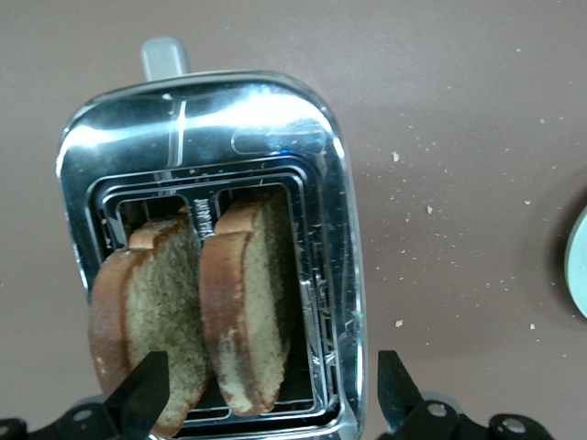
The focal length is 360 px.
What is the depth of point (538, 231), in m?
0.367
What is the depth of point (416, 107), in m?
0.336
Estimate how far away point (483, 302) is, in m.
0.389
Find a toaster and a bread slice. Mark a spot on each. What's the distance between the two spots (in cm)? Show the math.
Toaster: at (178, 139), depth ≈ 16.8 cm
Bread slice: at (249, 288), depth ≈ 15.8 cm
Difference across the image ≈ 7.7 cm
Depth difference = 16.8 - 15.8 = 1.0 cm
Straight-line distance = √(difference across the image² + depth difference²) = √(7.7² + 1.0²) = 7.8 cm
